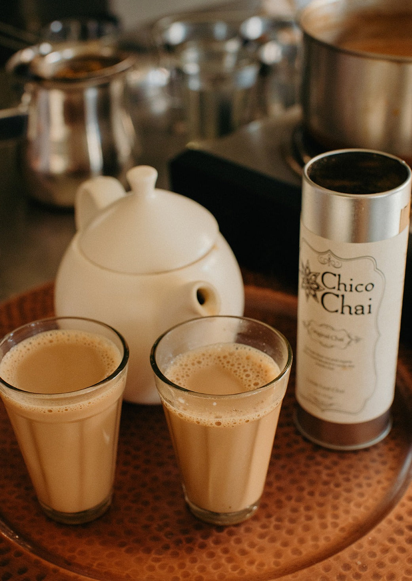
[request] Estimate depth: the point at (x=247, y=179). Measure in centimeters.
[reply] 76.9
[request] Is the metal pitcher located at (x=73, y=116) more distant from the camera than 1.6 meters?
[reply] No
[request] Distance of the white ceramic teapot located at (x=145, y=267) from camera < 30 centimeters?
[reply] No
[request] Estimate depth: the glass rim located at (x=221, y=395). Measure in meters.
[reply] 0.532
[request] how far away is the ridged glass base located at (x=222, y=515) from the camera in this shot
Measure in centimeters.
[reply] 58.4
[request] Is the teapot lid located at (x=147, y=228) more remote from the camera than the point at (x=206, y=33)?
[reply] No
